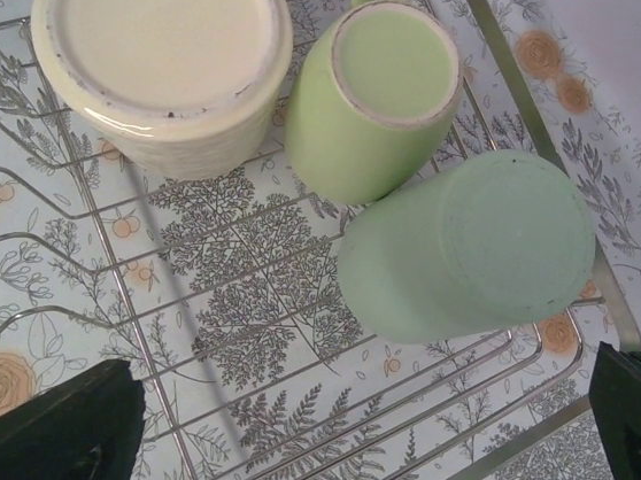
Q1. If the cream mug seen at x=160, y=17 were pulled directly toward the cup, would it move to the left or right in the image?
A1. Right

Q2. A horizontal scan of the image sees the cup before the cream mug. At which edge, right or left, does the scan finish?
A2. Left

